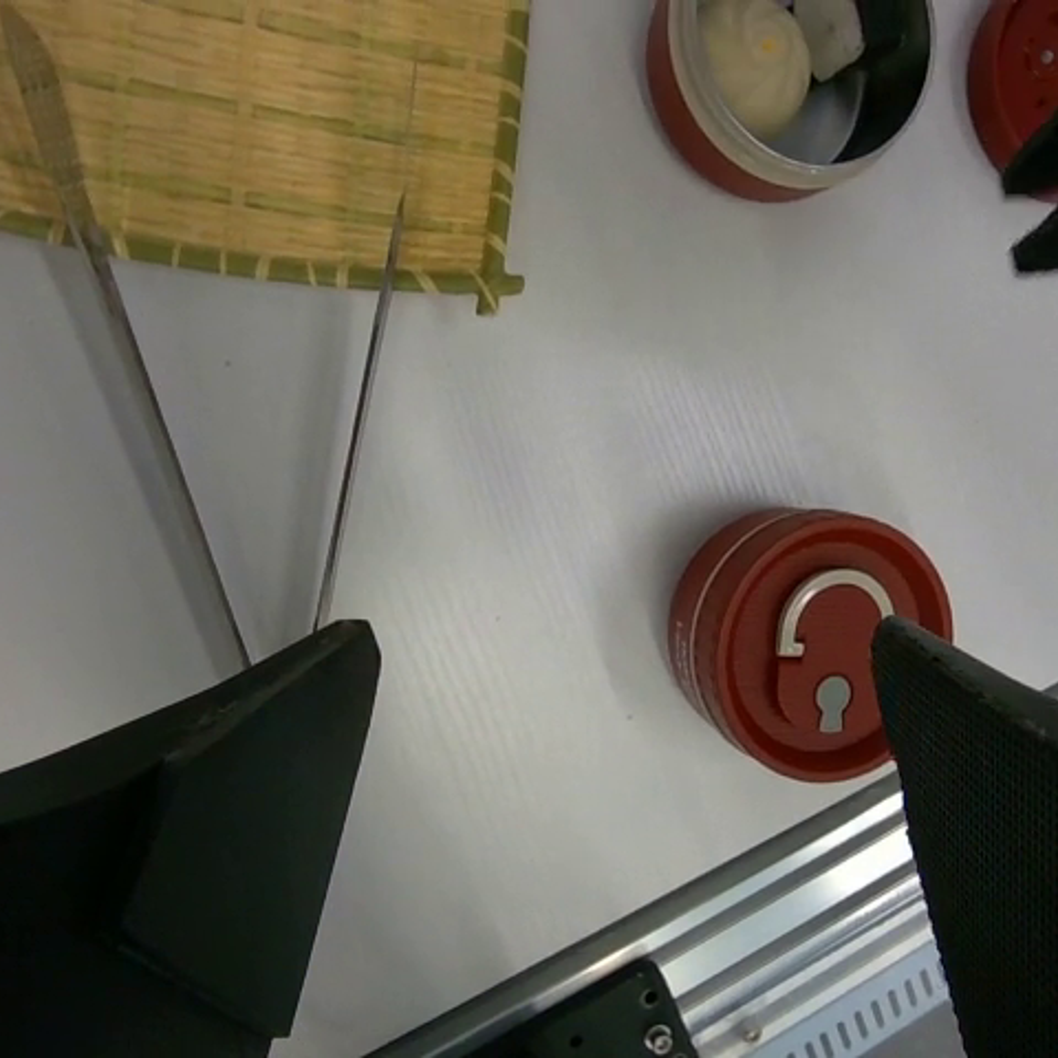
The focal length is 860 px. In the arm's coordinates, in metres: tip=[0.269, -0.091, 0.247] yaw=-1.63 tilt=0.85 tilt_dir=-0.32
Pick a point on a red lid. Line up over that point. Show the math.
Red lid: at (1037, 45)
Spot straight below the gripper: (465, 546)
Error right in the picture ≈ 0.283 m
Error up in the picture ≈ 0.245 m
Picture right, in the arm's axes = (cos(yaw), sin(yaw)) = (cos(-1.63), sin(-1.63)) = (-0.059, -0.998)
Picture up, in the arm's axes = (-sin(yaw), cos(yaw)) = (0.998, -0.059)
Move = error right · picture right + error up · picture up = 0.283 · (-0.059, -0.998) + 0.245 · (0.998, -0.059) = (0.228, -0.297) m
Goal = tip + move = (0.269, -0.091) + (0.228, -0.297) = (0.497, -0.388) m
Length of the move = √(0.228² + (-0.297)²) = 0.374 m
Lined up already (within 0.02 m)? 0.374 ≥ 0.02, so no
